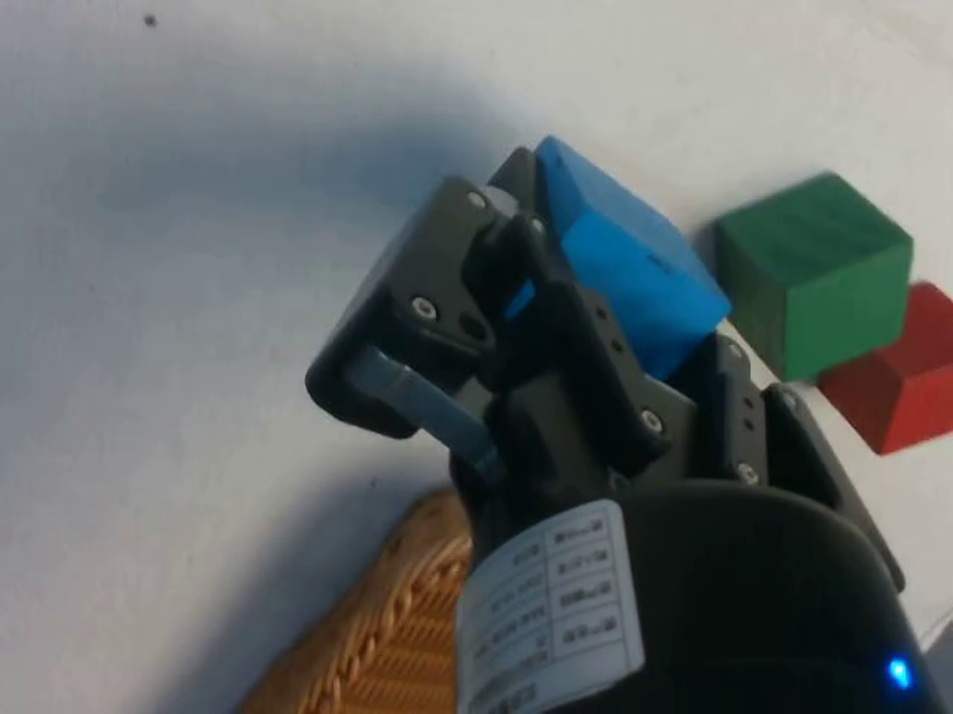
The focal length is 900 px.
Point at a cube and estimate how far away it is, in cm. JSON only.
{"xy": [812, 261], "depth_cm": 31.5}
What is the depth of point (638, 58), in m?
0.287
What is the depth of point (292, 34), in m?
0.249
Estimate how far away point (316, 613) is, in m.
0.425
